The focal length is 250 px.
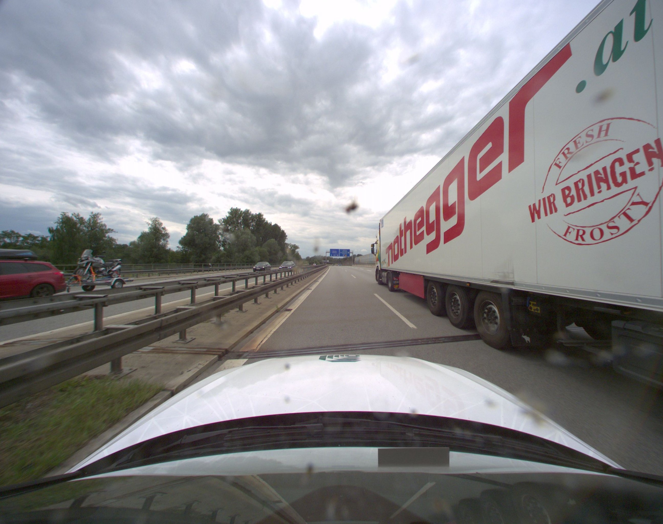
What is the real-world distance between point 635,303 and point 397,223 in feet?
28.2

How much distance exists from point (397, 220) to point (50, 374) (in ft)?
32.9

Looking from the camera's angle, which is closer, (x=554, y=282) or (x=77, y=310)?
(x=554, y=282)

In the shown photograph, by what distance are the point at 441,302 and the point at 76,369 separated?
6.59m

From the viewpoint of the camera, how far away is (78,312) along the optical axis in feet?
13.6

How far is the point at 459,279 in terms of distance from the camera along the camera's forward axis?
5183mm

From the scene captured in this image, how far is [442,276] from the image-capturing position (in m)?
6.00

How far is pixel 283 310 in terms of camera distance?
8379 millimetres

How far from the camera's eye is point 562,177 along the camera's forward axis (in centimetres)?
280

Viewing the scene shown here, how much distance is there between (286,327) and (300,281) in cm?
1244

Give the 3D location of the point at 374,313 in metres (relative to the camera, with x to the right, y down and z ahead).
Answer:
(1.14, 1.56, 7.39)

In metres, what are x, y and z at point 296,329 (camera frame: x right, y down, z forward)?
(-0.94, 1.60, 5.83)

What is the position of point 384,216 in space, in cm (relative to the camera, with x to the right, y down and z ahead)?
(259, -232, 1334)

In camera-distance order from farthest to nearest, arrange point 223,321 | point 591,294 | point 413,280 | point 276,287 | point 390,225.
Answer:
1. point 390,225
2. point 276,287
3. point 413,280
4. point 223,321
5. point 591,294

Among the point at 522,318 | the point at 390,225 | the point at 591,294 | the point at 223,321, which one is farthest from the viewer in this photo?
the point at 390,225

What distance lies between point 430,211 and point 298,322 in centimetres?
460

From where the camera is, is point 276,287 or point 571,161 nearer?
point 571,161

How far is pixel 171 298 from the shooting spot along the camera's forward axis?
9.09 m

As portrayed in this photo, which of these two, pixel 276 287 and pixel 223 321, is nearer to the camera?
pixel 223 321

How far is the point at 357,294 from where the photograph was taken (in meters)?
11.8

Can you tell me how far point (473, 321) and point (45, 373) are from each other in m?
5.89

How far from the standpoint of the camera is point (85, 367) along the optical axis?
238 cm

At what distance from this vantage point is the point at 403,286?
36.0ft
